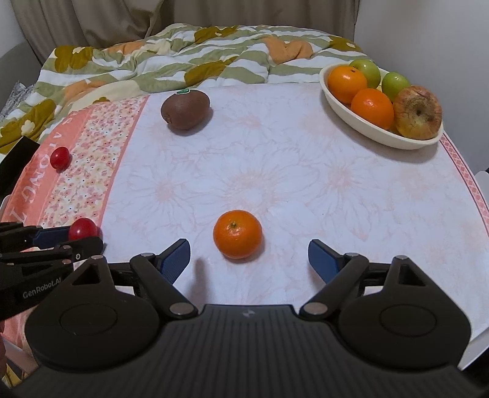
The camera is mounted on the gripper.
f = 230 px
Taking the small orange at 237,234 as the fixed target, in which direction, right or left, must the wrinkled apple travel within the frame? left
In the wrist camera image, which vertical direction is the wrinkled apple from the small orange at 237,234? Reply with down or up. up
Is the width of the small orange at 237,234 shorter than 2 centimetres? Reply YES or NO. NO
